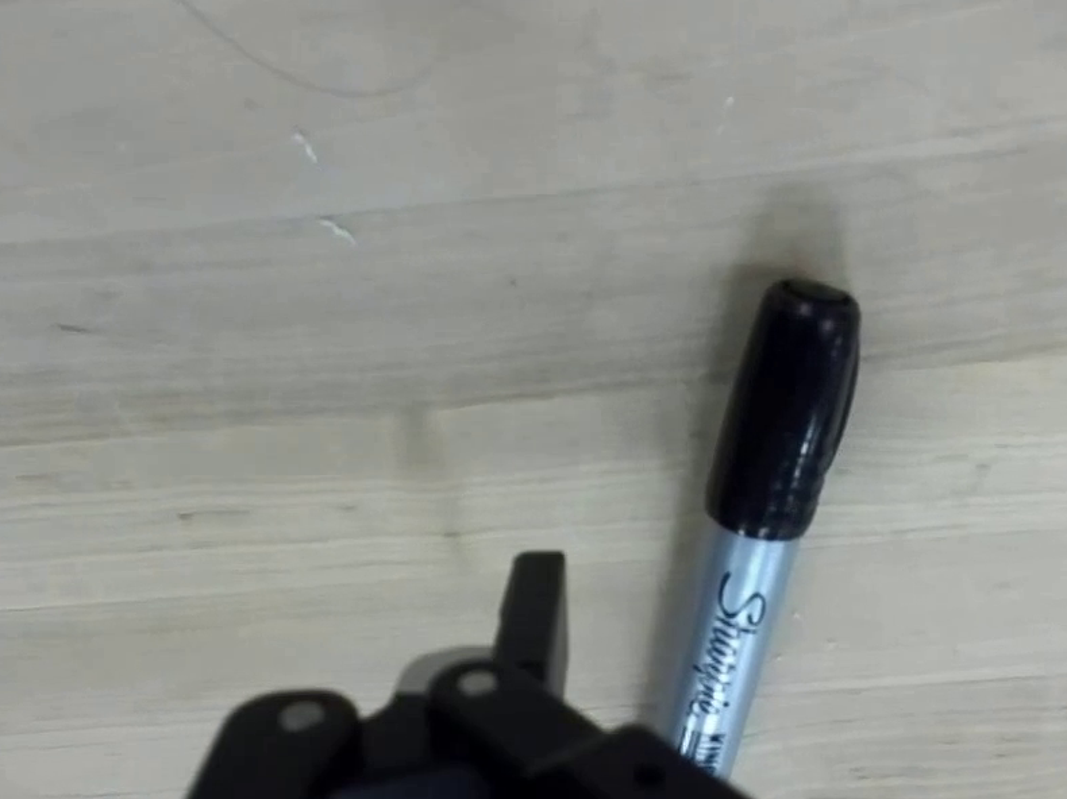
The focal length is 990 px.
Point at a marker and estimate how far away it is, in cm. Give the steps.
Pixel: (790, 396)
Edge pixels: (707, 509), (799, 539)
Span in the image = sqrt((799 - 707)**2 + (539 - 509)**2) = 97 px
Real span ~ 2.0 cm
Distance from the camera = focal length * real span / span in the image = 990 * 2.0 / 97 = 20.4 cm
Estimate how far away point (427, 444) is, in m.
0.217
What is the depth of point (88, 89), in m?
0.183
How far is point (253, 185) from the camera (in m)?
0.191
